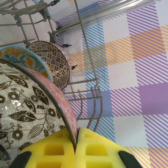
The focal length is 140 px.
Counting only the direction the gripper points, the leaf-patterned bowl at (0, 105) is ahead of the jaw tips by 0.046 m.
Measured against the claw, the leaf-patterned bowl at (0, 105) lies left.
